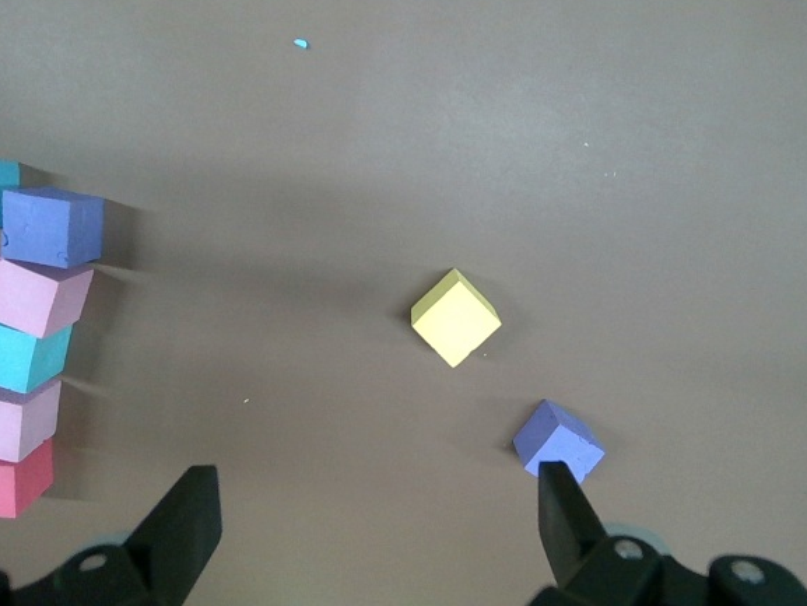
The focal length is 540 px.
**sideways move needed to align with the yellow block, in millimeters?**
51 mm to the right

**Could you tell me how far to the left or right the blue foam cube located at (554,434) is from the fingers, in millimeters?**
150 mm to the right

**Along the line the hand is pointing, how far ahead of the fingertips does the blue foam cube located at (554,434) lie, in millimeters?**
Around 350 mm

**Approach-axis distance from fingertips to the yellow block, please. In millimeters, please.**
Around 337 mm

